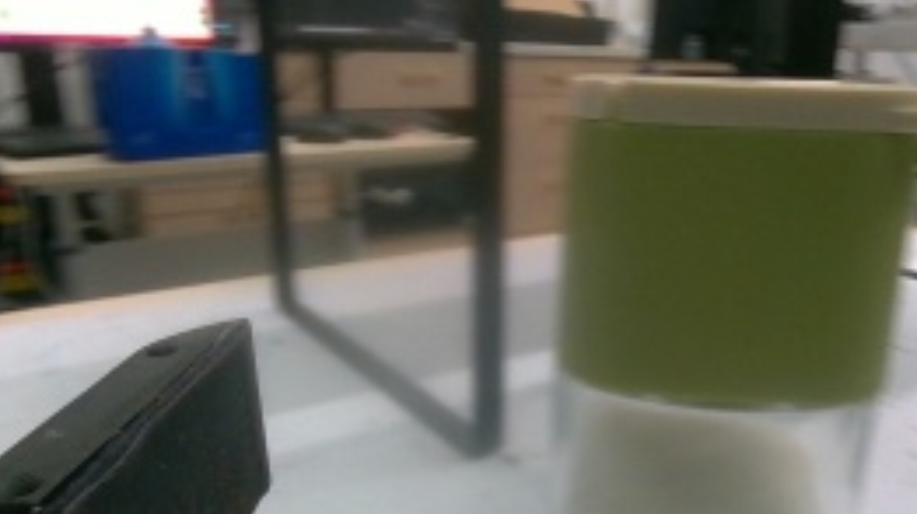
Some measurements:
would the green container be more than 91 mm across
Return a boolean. false
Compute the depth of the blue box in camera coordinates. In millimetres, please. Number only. 1158
